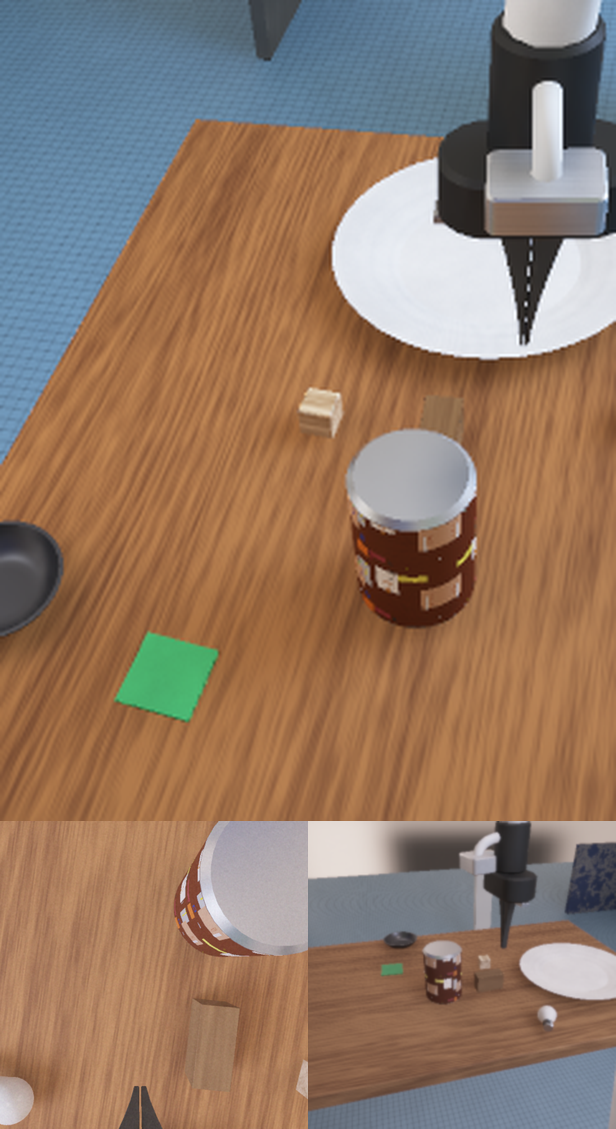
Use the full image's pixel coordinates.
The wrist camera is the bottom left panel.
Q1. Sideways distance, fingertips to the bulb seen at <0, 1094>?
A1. Maybe 9.7 cm left.

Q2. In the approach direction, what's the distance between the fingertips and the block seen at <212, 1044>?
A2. The block seen at <212, 1044>: 8.4 cm.

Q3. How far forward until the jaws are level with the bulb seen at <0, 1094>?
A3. The bulb seen at <0, 1094>: 8.9 cm.

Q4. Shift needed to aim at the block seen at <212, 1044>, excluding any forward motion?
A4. 4.8 cm right and 0.2 cm up.

